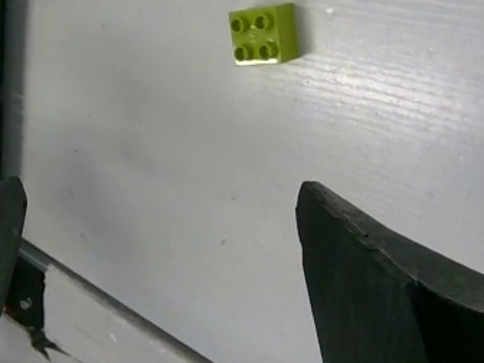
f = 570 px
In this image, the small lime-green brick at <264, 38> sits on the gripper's right.
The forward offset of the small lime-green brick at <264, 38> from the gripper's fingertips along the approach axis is 15.5 centimetres.
